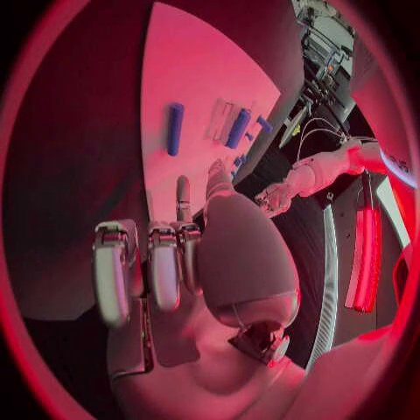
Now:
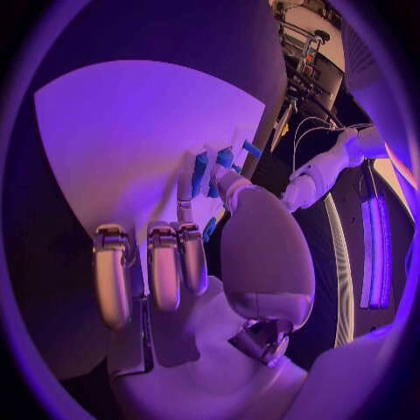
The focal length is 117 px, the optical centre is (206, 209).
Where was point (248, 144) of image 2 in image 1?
[263, 120]
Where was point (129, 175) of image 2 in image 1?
[183, 91]
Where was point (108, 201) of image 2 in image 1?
[163, 101]
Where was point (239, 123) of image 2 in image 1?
[257, 97]
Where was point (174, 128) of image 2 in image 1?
[216, 76]
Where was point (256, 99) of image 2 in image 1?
[274, 84]
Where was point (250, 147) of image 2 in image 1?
[264, 123]
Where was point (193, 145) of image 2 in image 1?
[224, 96]
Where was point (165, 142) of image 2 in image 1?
[209, 82]
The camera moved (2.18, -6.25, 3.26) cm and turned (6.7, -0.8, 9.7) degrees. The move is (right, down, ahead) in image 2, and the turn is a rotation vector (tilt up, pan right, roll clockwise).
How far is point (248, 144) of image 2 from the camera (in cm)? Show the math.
Match in image 1: (263, 120)
Lens distortion: too large to triangulate
Depth by eye ≈ 23.5 cm
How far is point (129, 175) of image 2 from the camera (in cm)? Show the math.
Match in image 1: (183, 91)
Lens distortion: too large to triangulate
Depth by eye ≈ 8.0 cm
